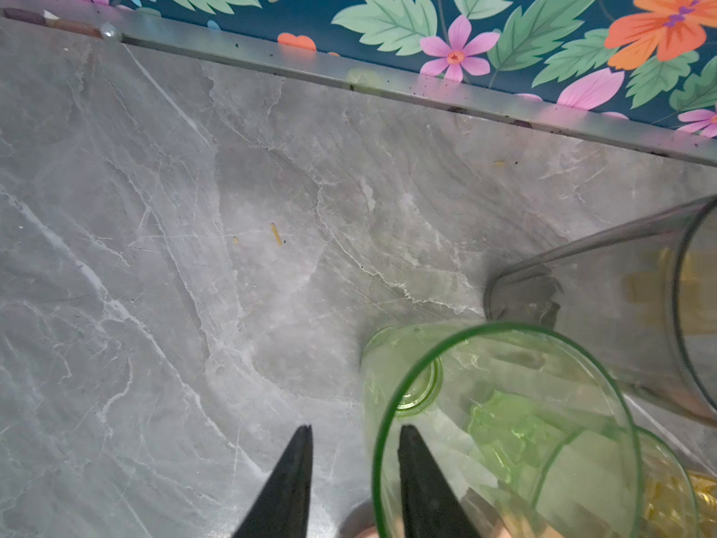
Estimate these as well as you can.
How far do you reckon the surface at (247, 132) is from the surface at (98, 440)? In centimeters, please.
22.7 centimeters
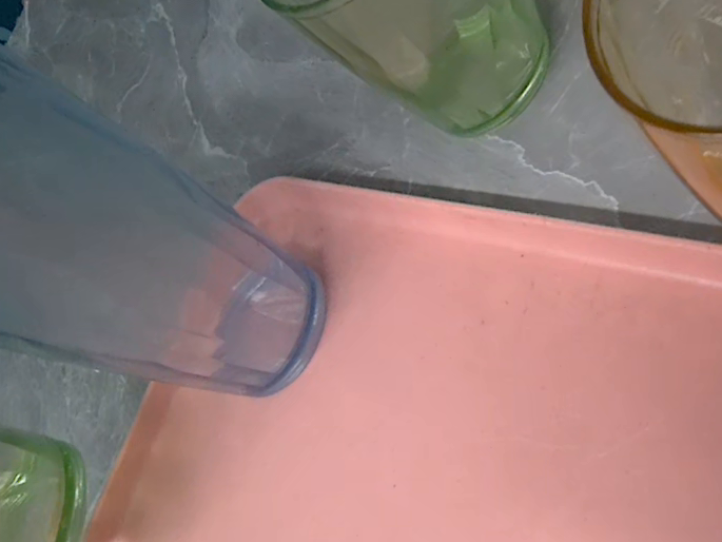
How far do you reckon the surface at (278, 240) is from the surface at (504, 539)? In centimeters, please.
18.1 centimeters
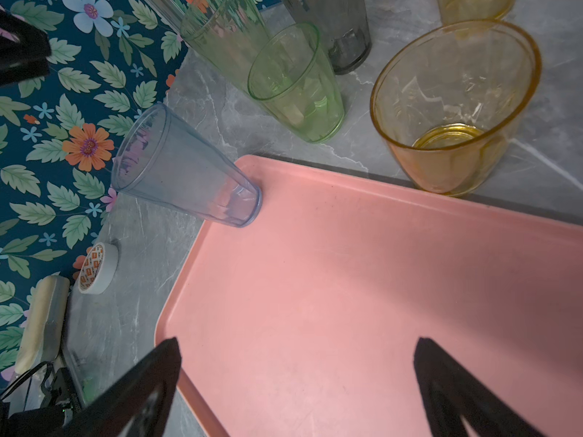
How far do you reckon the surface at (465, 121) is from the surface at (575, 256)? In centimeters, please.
11.6 centimeters
